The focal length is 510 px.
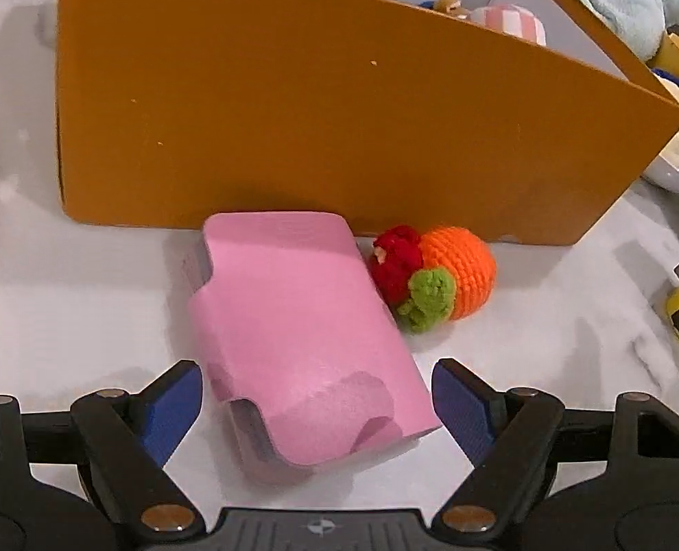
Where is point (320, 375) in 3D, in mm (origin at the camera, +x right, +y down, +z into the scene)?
(-6, 33, 168)

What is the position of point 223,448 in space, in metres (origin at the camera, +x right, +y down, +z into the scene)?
(-0.040, 0.061, 0.168)

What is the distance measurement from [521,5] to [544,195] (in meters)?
0.19

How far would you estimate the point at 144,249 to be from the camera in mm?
202

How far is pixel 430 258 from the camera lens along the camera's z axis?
0.21 m

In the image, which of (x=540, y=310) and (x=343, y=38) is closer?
(x=343, y=38)

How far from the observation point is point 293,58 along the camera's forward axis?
0.15 m

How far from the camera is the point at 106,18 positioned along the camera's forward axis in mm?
125

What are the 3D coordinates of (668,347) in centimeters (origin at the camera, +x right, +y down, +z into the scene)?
(21.7, 5.0, 28.5)

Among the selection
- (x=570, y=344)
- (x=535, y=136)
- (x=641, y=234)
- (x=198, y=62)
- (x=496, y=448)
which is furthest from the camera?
(x=641, y=234)

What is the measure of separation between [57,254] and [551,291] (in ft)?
0.82

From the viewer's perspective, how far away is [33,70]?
0.783 ft

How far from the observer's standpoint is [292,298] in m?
0.18

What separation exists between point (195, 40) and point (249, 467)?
0.14 m

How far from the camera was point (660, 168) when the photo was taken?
36.7 centimetres

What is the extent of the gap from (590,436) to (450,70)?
13.2 centimetres

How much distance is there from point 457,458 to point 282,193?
0.426 feet

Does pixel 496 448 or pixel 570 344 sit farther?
pixel 570 344

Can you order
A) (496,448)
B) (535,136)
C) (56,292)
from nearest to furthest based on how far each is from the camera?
(496,448) < (56,292) < (535,136)

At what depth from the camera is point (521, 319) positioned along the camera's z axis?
0.25 meters

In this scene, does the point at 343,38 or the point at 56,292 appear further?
the point at 56,292

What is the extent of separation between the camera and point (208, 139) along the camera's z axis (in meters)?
0.17

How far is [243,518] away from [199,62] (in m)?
0.13
